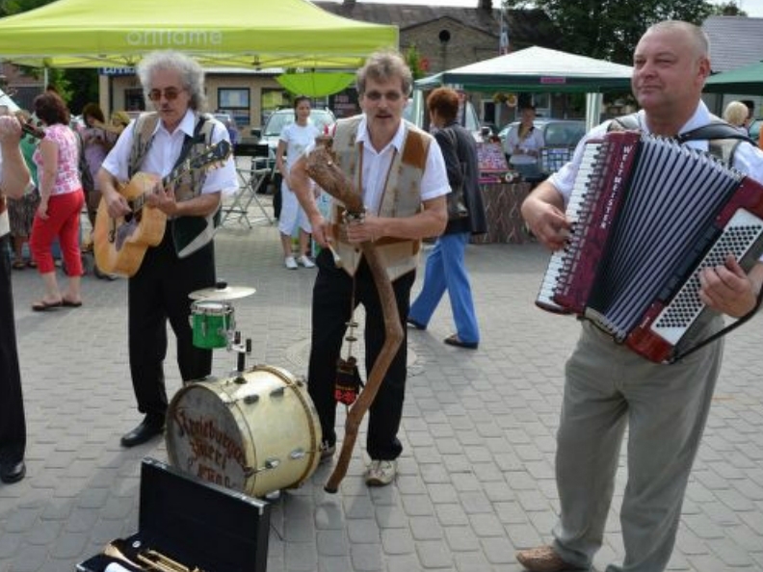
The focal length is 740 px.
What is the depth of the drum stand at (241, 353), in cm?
329.9
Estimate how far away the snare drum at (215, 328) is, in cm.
330.1
